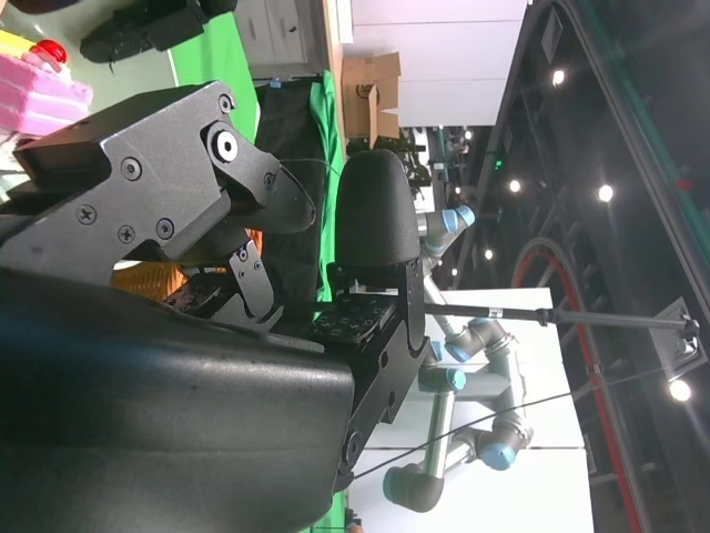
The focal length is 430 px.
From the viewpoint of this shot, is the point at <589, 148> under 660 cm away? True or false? true
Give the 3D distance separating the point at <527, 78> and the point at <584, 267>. They're about 196 cm apart.
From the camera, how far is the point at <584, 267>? The point at <584, 267> sits about 382 cm away.
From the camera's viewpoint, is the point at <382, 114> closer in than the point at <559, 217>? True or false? true
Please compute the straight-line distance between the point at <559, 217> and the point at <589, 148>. Around 77 cm.
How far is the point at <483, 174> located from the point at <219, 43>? About 454 cm, straight-line.
